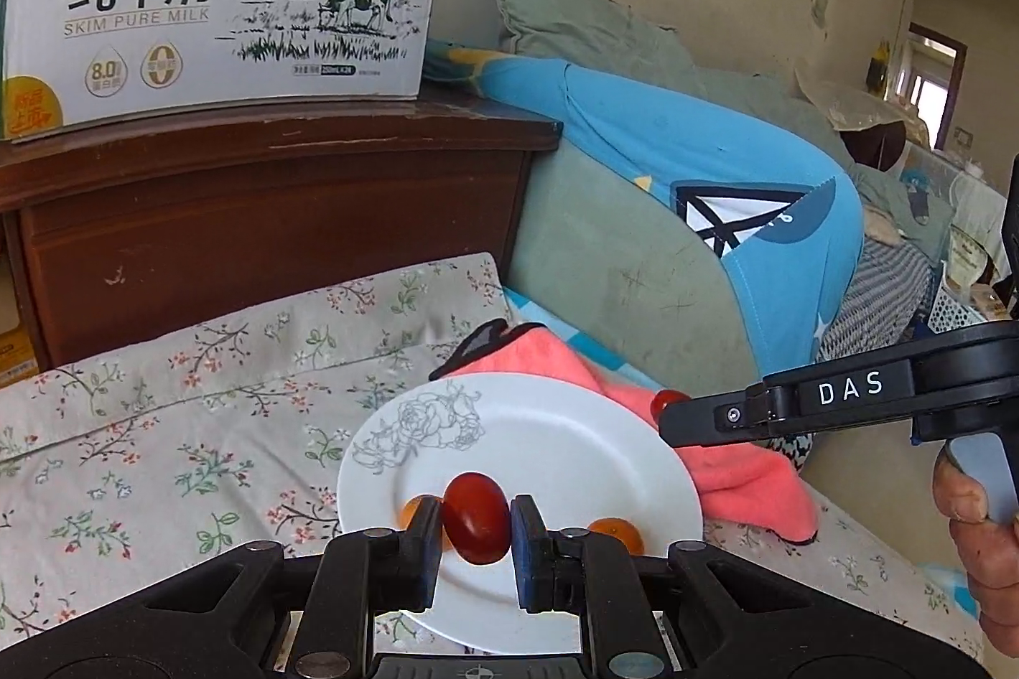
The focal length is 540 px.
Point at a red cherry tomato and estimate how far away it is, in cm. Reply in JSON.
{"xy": [474, 514], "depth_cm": 13.9}
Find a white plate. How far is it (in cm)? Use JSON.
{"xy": [558, 443], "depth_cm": 33.7}
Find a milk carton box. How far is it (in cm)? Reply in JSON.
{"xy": [111, 2], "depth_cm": 21.9}
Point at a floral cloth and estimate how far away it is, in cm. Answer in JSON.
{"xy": [103, 475], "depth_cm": 25.7}
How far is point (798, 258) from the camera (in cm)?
33.5
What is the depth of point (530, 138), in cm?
45.1
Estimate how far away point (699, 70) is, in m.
0.949
